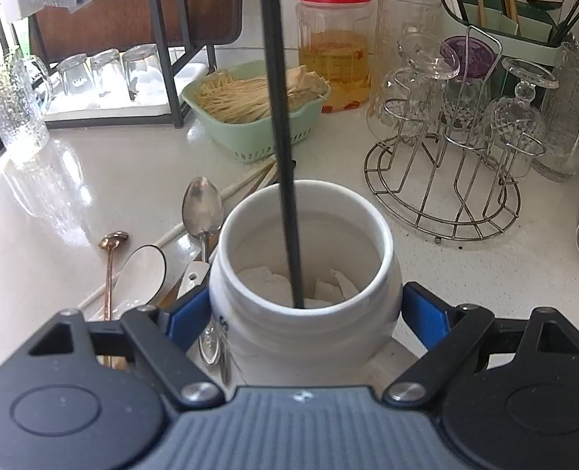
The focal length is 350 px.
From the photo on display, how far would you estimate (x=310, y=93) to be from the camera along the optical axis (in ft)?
1.06

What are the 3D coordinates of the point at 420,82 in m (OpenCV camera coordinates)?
(0.120, -0.139, 0.286)

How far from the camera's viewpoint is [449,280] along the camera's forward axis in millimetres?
262

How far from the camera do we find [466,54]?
24.9 cm

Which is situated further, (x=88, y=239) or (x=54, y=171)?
(x=54, y=171)

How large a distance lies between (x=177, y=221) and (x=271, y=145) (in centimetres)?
12.1

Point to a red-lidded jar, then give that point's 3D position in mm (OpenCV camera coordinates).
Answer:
[334, 45], at (53, -231, 383)

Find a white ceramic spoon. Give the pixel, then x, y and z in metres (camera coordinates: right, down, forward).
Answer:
(144,266), at (-0.114, 0.026, 0.261)

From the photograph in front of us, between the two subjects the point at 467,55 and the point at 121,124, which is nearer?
the point at 467,55

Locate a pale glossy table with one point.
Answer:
(75, 197)

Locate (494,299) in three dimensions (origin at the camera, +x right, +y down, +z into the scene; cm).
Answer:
(16.4, 5.5, 24.6)

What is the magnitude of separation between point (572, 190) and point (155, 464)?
0.46 m

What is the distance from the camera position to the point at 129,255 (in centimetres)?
29.0

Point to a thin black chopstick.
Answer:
(283, 150)

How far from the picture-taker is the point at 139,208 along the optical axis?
330 millimetres

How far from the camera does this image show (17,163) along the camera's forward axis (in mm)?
404

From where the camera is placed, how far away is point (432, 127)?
330mm

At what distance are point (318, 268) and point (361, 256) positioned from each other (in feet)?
0.08

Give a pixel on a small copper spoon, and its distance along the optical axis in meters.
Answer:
(111,259), 0.284 meters

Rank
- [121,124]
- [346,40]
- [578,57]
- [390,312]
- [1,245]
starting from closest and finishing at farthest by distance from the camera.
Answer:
[390,312], [578,57], [1,245], [346,40], [121,124]

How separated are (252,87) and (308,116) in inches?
2.62

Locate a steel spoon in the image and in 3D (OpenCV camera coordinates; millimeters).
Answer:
[203,216], at (-75, -15, 298)

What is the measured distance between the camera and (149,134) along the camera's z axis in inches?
16.44
